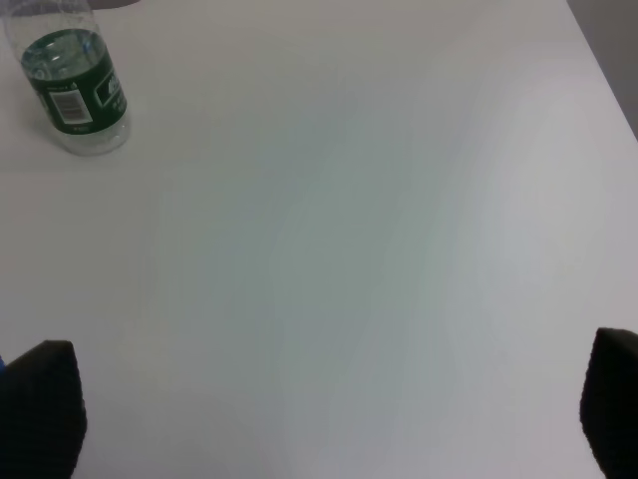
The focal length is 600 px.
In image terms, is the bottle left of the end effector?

yes

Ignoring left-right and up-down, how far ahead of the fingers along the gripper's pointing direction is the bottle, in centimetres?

30.9 cm

